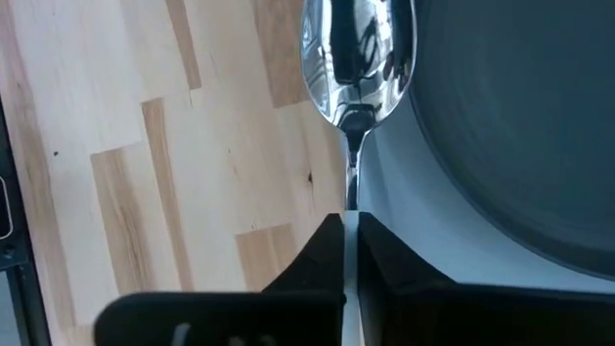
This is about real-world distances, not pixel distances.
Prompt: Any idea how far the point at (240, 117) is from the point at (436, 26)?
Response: about 13.4 cm

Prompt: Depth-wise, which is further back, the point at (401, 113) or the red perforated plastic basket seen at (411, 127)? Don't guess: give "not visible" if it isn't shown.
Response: not visible

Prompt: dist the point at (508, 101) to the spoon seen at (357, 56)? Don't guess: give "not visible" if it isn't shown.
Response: about 14.2 cm

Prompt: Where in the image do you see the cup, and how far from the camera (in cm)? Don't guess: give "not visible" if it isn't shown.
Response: not visible

